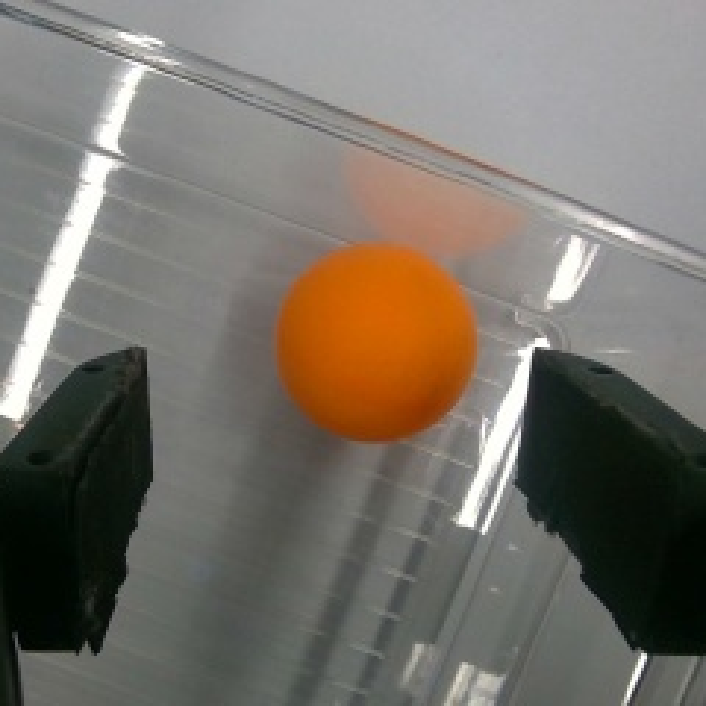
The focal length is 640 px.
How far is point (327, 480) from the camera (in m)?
0.161
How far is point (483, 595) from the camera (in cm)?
16.6
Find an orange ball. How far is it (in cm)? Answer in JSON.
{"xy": [372, 345], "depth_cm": 11.9}
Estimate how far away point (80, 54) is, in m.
0.158
